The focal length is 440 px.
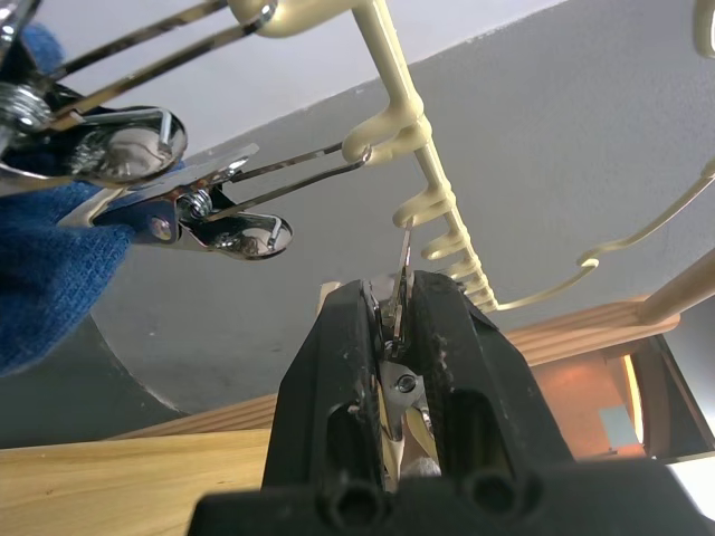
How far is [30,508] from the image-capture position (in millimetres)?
239

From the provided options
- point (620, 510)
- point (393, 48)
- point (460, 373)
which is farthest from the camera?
point (393, 48)

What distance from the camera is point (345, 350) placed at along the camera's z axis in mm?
74

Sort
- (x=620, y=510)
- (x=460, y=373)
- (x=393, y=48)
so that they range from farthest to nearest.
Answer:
(x=393, y=48)
(x=460, y=373)
(x=620, y=510)

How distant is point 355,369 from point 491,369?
2.1cm

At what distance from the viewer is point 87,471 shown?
0.901 ft

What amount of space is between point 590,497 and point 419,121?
0.097m

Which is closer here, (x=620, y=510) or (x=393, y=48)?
(x=620, y=510)

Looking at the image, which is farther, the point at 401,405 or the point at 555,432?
the point at 401,405

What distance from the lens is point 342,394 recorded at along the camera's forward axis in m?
0.066

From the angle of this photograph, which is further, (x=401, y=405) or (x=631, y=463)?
(x=401, y=405)

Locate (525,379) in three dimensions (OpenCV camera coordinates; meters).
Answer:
(0.026, 0.017, 0.068)

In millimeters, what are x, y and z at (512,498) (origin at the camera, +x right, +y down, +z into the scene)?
(18, 26, 50)

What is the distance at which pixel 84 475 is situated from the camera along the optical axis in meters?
0.273

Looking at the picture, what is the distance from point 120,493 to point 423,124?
0.309 m

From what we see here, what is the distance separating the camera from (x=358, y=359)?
7.2cm

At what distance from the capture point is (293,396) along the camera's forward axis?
0.069 meters

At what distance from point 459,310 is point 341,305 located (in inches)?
0.92

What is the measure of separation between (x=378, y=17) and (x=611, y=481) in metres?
0.092

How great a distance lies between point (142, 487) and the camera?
12.24 inches

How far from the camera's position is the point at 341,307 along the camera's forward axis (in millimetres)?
88

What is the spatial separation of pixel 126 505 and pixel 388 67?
0.326 metres

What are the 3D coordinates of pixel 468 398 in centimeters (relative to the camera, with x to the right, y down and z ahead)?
(1.6, 1.9, 6.4)
